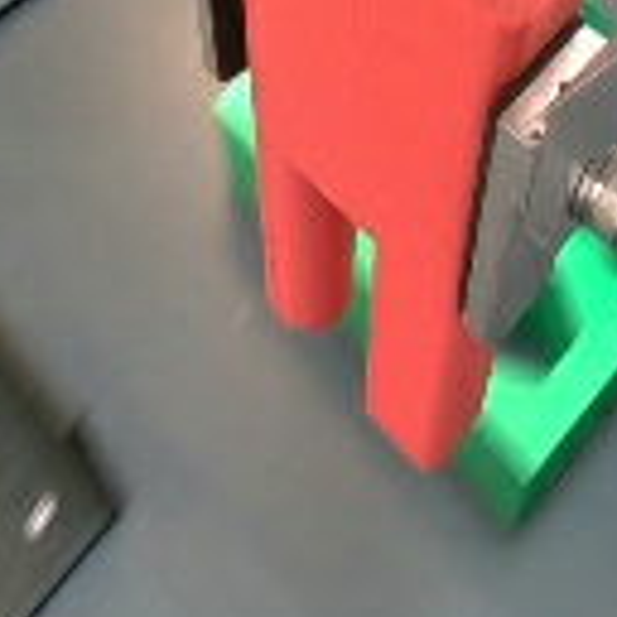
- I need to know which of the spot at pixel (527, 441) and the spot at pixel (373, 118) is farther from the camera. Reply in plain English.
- Looks like the spot at pixel (527, 441).
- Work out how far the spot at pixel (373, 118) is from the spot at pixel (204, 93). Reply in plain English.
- Around 385 millimetres.
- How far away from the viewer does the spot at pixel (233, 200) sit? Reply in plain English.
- The camera is 456 millimetres from the spot at pixel (233, 200).
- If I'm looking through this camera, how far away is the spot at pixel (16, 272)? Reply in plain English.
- Depth: 442 millimetres.
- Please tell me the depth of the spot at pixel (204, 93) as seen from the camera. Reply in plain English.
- Maybe 495 millimetres.
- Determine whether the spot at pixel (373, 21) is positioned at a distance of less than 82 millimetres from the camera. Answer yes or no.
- no
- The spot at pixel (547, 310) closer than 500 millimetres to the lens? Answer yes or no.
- yes
